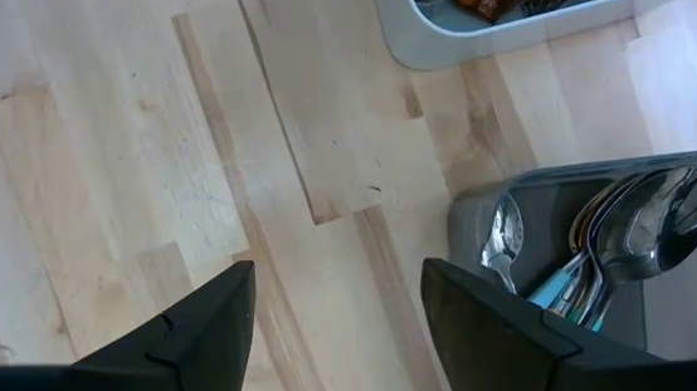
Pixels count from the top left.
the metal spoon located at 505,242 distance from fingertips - 0.169 meters
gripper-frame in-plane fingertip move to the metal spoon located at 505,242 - 0.105 meters right / 0.046 meters down
